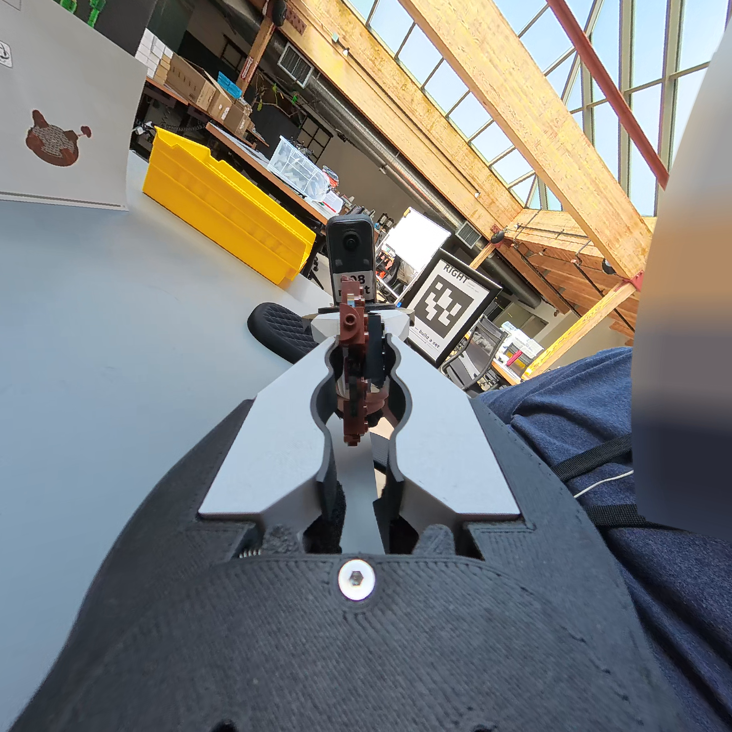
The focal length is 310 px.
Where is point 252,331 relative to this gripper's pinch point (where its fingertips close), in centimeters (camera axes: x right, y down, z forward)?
(-15.0, -3.2, 25.4)

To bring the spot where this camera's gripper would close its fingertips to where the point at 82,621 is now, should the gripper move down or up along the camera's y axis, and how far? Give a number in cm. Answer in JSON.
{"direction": "down", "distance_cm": 5.6}

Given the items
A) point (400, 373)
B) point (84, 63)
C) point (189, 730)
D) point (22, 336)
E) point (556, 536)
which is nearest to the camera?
point (189, 730)

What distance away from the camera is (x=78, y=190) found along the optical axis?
1.185ft

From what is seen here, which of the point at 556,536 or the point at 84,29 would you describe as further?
the point at 84,29

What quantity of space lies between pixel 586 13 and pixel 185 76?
5927mm

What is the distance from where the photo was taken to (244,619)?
4.6 centimetres

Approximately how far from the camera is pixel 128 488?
181 mm

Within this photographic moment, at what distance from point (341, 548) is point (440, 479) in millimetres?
216

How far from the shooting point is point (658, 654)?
0.173 meters

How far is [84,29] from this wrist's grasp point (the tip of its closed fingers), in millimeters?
449

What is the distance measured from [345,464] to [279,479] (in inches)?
10.66

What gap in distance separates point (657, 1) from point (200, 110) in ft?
20.053

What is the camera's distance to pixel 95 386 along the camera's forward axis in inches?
8.45

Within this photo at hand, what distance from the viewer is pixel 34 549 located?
0.139 meters

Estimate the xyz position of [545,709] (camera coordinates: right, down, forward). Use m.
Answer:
(0.022, 0.043, 0.038)

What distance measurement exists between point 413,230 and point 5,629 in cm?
457.3

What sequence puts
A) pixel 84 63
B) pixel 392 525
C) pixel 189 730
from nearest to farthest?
pixel 189 730 → pixel 392 525 → pixel 84 63

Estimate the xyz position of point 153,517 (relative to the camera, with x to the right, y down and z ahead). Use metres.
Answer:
(-0.044, 0.031, 0.063)

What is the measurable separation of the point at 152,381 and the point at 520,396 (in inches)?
15.41

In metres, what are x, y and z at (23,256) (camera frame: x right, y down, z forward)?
(-0.289, -0.093, 0.259)

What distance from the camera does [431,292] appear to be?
1.015 m

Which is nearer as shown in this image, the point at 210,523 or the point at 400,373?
the point at 210,523

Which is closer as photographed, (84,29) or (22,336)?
(22,336)

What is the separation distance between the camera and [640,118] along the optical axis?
484.3cm

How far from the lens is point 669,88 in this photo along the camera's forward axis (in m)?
4.404

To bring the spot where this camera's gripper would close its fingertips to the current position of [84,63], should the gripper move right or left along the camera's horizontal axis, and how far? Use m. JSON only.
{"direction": "left", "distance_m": 0.291}
